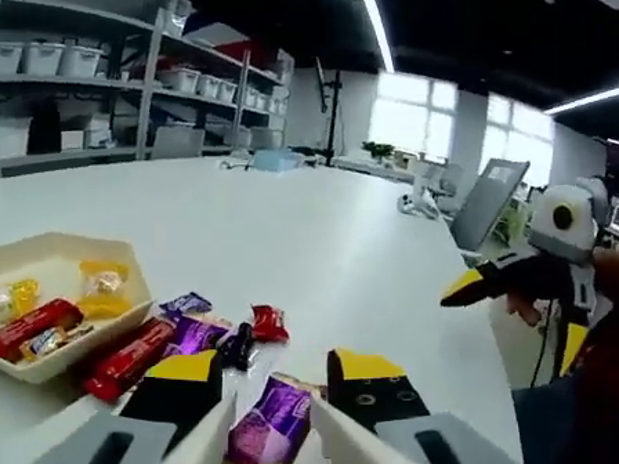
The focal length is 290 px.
i need the depth for the spot at (495,122)
A) 115.9 centimetres
B) 284.5 centimetres
C) 445.8 centimetres
D) 181.6 centimetres
-> C
Can you tell if the spot at (377,95) is closer to the camera than the spot at (100,173)?
A) No
B) Yes
-> A
So how far away from us is the spot at (224,199) in this picture?
A) 136.8 centimetres
B) 62.6 centimetres
-> B
How far back from the lens is the spot at (480,138)?
A) 325.8 centimetres
B) 158.5 centimetres
C) 467.2 centimetres
D) 227.3 centimetres
-> C
